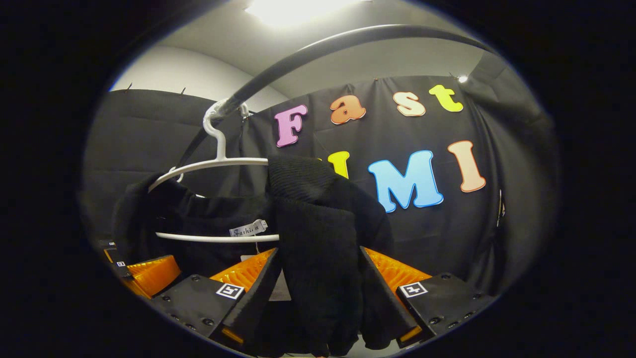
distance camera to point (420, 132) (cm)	68.1
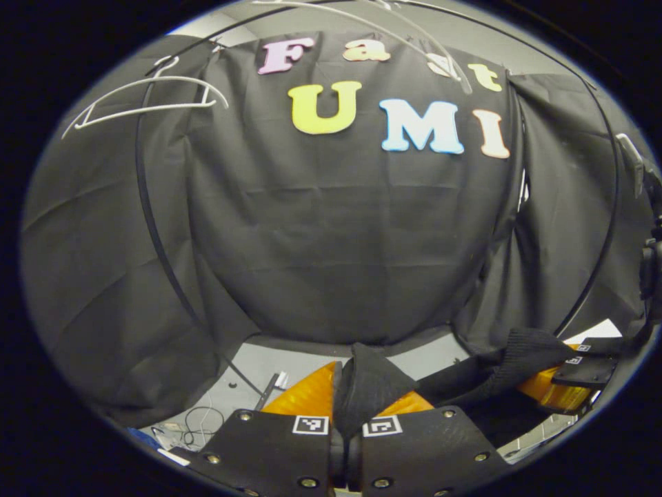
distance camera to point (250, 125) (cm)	78.7
